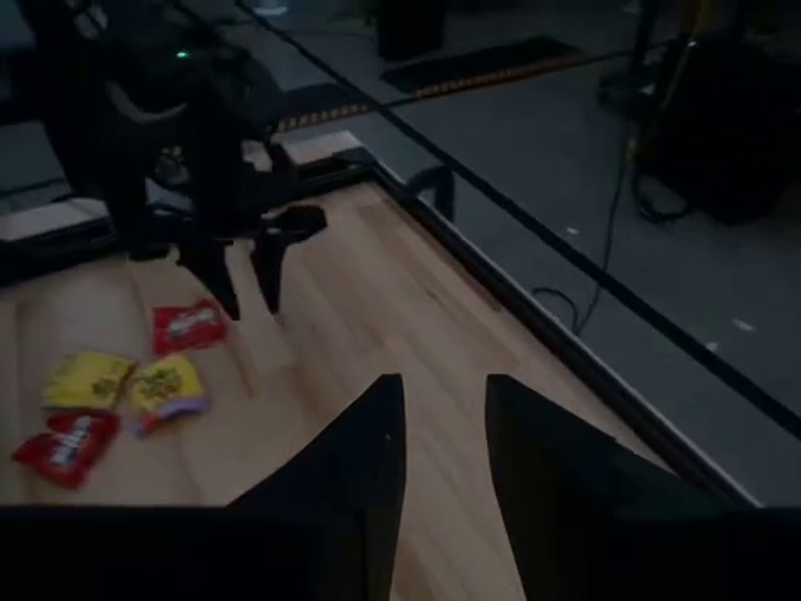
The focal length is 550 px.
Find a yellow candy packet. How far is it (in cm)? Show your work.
Location: (84, 384)
Opposite edges: (49, 379), (124, 379)
Size in pixels = 124 - 49 = 75 px
Real size ≈ 7.5 cm
Distance = focal length × real size / size in pixels = 550 × 7.5 / 75 = 55.0 cm
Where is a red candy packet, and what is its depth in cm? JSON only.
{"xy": [62, 451], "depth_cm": 49.4}
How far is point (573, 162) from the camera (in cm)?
265.8
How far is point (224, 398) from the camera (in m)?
0.560
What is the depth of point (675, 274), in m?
2.017
